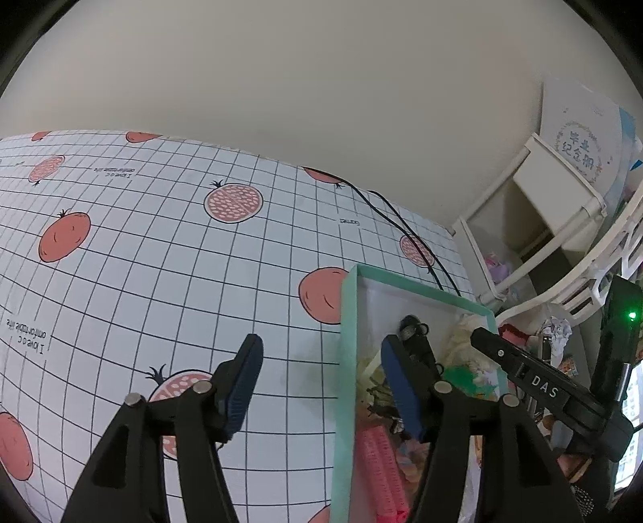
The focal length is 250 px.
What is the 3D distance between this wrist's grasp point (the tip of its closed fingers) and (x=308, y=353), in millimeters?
71

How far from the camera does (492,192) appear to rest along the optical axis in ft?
1.378

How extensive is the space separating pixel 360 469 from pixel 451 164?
0.498m

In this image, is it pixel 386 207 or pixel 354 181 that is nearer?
pixel 386 207

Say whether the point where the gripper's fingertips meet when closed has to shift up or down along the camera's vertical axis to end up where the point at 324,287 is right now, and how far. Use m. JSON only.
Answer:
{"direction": "up", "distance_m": 0.025}

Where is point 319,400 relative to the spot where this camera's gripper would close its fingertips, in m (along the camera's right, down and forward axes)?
(0.000, 0.061, 0.045)

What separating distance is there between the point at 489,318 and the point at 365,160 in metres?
0.333

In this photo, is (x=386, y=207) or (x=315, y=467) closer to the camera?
(x=315, y=467)

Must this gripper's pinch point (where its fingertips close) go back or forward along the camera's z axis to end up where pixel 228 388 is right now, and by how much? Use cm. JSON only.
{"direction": "back", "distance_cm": 5.8}

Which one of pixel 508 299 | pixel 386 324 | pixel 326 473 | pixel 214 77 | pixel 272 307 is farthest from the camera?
pixel 508 299

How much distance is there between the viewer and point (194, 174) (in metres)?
0.250

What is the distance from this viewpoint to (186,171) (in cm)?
24.9

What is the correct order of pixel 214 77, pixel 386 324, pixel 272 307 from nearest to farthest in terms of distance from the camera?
pixel 272 307 < pixel 386 324 < pixel 214 77

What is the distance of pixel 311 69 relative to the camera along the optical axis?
0.272 m

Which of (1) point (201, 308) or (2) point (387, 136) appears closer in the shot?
(1) point (201, 308)

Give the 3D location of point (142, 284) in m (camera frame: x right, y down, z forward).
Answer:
(-0.145, 0.006, 0.164)

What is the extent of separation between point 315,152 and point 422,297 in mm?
301

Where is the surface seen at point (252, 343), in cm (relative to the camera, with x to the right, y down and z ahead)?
(-2.8, 2.8, 9.7)

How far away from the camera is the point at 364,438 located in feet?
0.493

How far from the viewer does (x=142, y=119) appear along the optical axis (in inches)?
11.39

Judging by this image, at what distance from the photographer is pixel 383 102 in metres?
0.315

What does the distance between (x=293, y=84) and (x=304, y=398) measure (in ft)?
1.330

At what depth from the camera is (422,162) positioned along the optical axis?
0.402 meters

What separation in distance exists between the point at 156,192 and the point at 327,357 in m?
0.244

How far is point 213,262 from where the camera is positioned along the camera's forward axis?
0.204 meters

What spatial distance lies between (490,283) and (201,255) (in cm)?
45.9

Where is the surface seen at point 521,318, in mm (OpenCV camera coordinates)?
(341, 71, 311)
